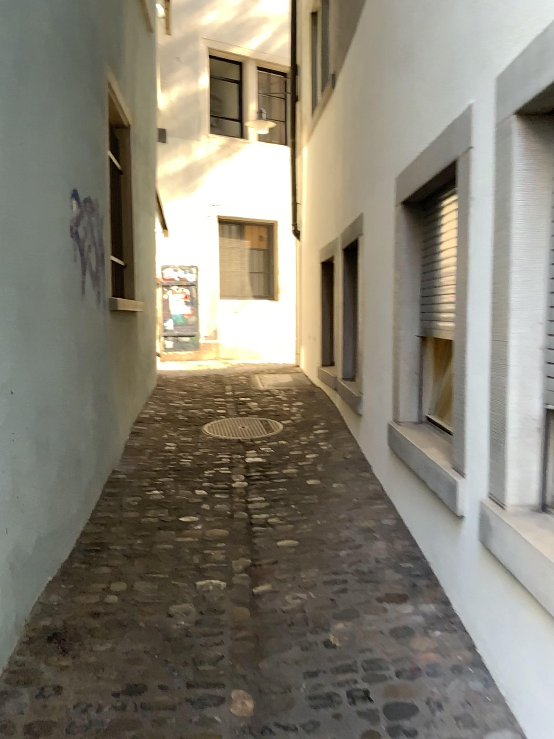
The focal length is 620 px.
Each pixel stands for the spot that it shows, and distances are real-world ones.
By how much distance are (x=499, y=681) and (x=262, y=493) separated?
1927 millimetres

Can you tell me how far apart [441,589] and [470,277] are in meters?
1.27

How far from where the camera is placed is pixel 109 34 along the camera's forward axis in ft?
14.9

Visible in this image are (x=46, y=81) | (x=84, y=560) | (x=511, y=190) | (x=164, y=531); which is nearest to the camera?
(x=511, y=190)

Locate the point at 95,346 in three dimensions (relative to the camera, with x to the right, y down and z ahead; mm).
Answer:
(-1108, -127, 3738)

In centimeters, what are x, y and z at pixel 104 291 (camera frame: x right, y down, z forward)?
(-114, -50, 404)

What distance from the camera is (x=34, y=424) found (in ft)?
8.05

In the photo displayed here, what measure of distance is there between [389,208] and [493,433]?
68.1 inches

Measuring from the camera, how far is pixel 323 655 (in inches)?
84.0

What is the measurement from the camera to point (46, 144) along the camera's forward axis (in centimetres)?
259

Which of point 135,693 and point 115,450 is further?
point 115,450

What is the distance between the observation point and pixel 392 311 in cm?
340

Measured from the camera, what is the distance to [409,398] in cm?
331

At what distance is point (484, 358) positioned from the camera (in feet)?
6.57

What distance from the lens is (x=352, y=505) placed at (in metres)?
3.45

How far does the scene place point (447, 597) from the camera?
7.97 feet

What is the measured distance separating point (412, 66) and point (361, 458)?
248 cm

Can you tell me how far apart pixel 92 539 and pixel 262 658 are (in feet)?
4.00

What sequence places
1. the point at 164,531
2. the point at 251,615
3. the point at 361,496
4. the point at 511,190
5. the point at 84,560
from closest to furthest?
1. the point at 511,190
2. the point at 251,615
3. the point at 84,560
4. the point at 164,531
5. the point at 361,496

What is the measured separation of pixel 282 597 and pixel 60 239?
190 centimetres

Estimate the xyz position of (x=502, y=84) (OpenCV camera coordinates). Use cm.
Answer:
(66, -83, 181)

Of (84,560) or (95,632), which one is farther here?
(84,560)

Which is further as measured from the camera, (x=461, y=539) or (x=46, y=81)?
(x=46, y=81)
